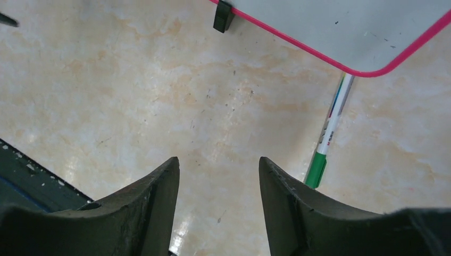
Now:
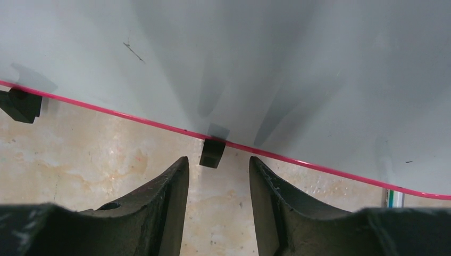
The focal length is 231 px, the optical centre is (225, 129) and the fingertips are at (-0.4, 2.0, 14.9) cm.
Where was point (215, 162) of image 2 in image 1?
[224, 28]
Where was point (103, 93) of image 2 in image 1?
out of view
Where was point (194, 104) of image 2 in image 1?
out of view
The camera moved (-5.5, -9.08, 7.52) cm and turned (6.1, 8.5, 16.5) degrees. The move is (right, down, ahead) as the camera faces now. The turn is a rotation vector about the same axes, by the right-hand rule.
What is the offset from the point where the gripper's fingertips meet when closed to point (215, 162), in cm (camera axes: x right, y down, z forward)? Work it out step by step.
Match in image 1: (224, 28)
Lens distortion: small
With the camera's turn undone = (224, 28) rotated by (-6.1, -8.5, -16.5) degrees = (166, 63)
Disparity in y = 63 - 162 = -99 px
Pixels from centre = 63 - 129 = -66 px
Depth = (focal length * move down - pixels from centre * move ahead) / disparity = (231 * (-9.08) - (-66) * 7.52) / (-99) = (-2097.48 - (-496.32)) / (-99) = -1601.16 / (-99) = 16.2 cm
Right of the camera = (x - centre x) * depth / focal length = (215 - 225) * 16.2 / 231 = -0.7 cm
Down from the camera = (y - centre y) * depth / focal length = (162 - 129) * 16.2 / 231 = 2.3 cm
Offset = (right, down, depth) - fingertips = (-0.7, 2.3, 16.2) - (-0.4, 2.0, 14.9) = (-0.3, 0.3, 1.3) cm
Would closing now pinch that exact spot? maybe
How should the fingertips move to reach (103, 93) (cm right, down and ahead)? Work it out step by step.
Match in image 1: out of view, so can't triangulate
Depth ≈ 14.5 cm
Right of the camera = (x - centre x) * depth / focal length = (103 - 225) * 14.5 / 231 = -7.7 cm
Down from the camera = (y - centre y) * depth / focal length = (93 - 129) * 14.5 / 231 = -2.3 cm
Offset = (right, down, depth) - fingertips = (-7.7, -2.3, 14.5) - (-0.4, 2.0, 14.9) = (-7.3, -4.3, -0.4) cm
Would closing now pinch that exact spot? no
